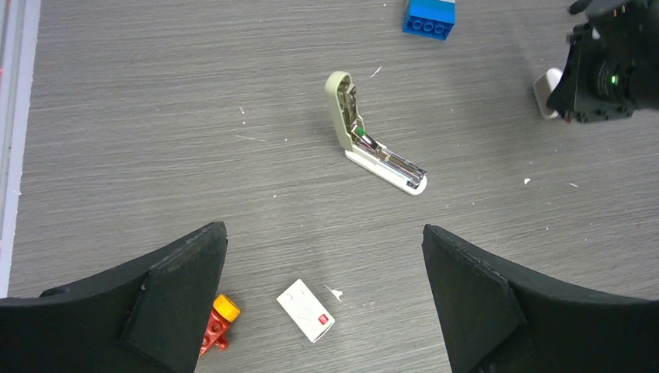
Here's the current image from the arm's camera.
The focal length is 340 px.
* **the tiny white box at [305, 310] longest dimension:** 56mm
* **width across the tiny white box at [305, 310]:** 31mm
* **the stubby white stapler at [367, 151] z-depth:** 381mm
* **straight-line distance the tiny white box at [305, 310] to the stubby white stapler at [367, 151]:** 182mm
